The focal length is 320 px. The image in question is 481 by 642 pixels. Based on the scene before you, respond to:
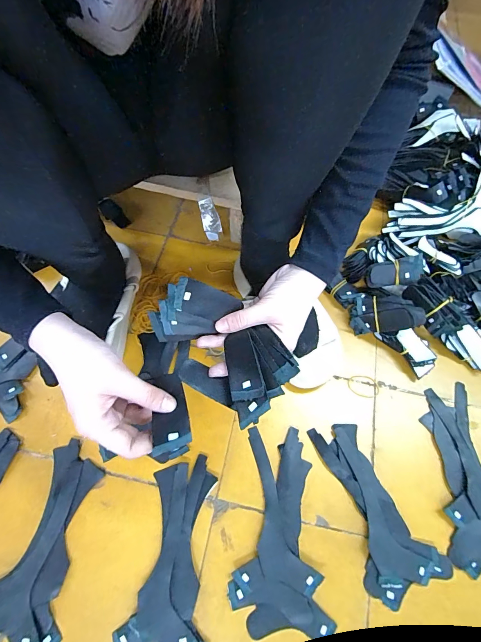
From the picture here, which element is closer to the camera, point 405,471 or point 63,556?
point 63,556

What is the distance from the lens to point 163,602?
36.6cm

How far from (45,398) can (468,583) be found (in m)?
0.595

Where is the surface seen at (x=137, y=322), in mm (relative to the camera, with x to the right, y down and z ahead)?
(-168, 2, 525)

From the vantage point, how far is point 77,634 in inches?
14.12

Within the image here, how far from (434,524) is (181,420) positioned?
36.9 centimetres

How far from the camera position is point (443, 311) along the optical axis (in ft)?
1.569

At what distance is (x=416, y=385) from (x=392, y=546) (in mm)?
219

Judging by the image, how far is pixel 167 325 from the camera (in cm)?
31.2

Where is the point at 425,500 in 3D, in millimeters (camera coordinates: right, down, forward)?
(243, 236, 423)

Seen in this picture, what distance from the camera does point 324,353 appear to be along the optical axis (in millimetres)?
490

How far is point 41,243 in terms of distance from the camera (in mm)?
319

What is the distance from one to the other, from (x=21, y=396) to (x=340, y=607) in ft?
1.626

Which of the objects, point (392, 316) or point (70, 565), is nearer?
point (70, 565)

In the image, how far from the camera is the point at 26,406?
1.525 ft

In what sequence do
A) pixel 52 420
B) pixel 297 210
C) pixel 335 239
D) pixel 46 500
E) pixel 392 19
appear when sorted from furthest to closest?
pixel 52 420 > pixel 46 500 > pixel 297 210 > pixel 335 239 > pixel 392 19

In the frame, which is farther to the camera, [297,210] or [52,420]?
[52,420]

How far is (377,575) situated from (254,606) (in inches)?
5.91

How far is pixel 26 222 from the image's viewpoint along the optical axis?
299 mm

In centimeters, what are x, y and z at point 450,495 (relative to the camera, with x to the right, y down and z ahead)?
(27.8, 23.0, 42.5)

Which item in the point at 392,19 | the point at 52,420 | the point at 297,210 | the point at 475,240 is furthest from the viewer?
the point at 475,240

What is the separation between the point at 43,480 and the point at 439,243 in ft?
2.316

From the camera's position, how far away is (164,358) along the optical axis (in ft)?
1.640
